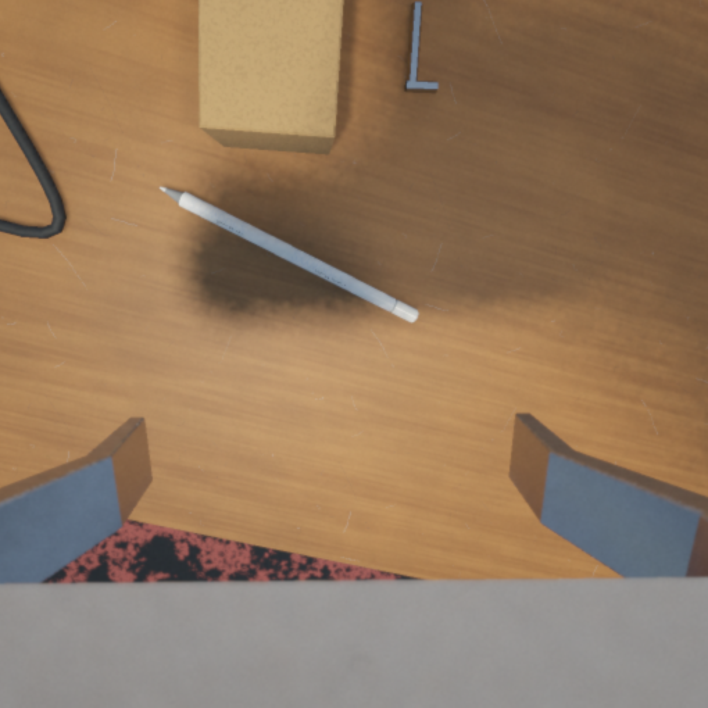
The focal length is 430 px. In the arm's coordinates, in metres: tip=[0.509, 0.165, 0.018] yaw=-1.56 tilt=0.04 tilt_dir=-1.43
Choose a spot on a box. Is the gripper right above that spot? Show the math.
Box: pixel (270, 38)
Where the gripper would land: (320, 339)
Gap right in the image: about -0.016 m
Gap up in the image: about 0.122 m
Image right, in the arm's axes = (cos(yaw), sin(yaw)) = (cos(-1.56), sin(-1.56)) = (0.011, -1.000)
Image up, in the arm's axes = (-sin(yaw), cos(yaw)) = (1.000, 0.011)
Move = gap right * image right + gap up * image up = -0.016 * (0.011, -1.000) + 0.122 * (1.000, 0.011) = (0.122, 0.017) m
Goal = tip + move = (0.509, 0.165) + (0.122, 0.017) = (0.631, 0.182) m
Length of the move = sqrt(0.122^2 + 0.017^2) = 0.123 m
Lined up (within 0.02 m)? 0.123 >= 0.02, so no
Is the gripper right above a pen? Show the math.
Pen: pixel (292, 254)
Where the gripper would land: (320, 339)
Gap right in the image: about -0.013 m
Gap up in the image: about 0.045 m
Image right, in the arm's axes = (cos(yaw), sin(yaw)) = (cos(-1.56), sin(-1.56)) = (0.011, -1.000)
Image up, in the arm's axes = (-sin(yaw), cos(yaw)) = (1.000, 0.011)
Move = gap right * image right + gap up * image up = -0.013 * (0.011, -1.000) + 0.045 * (1.000, 0.011) = (0.045, 0.013) m
Goal = tip + move = (0.509, 0.165) + (0.045, 0.013) = (0.554, 0.178) m
Length of the move = sqrt(0.045^2 + 0.013^2) = 0.047 m
Lined up (within 0.02 m)? 0.047 >= 0.02, so no
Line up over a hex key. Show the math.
Hex key: pixel (414, 54)
Where the gripper would land: (320, 339)
Gap right in the image: about 0.043 m
Gap up in the image: about 0.132 m
Image right, in the arm's axes = (cos(yaw), sin(yaw)) = (cos(-1.56), sin(-1.56)) = (0.011, -1.000)
Image up, in the arm's axes = (-sin(yaw), cos(yaw)) = (1.000, 0.011)
Move = gap right * image right + gap up * image up = 0.043 * (0.011, -1.000) + 0.132 * (1.000, 0.011) = (0.132, -0.042) m
Goal = tip + move = (0.509, 0.165) + (0.132, -0.042) = (0.641, 0.123) m
Length of the move = sqrt(0.132^2 + (-0.042)^2) = 0.139 m
Already lined up (within 0.02 m)? 0.139 >= 0.02, so no
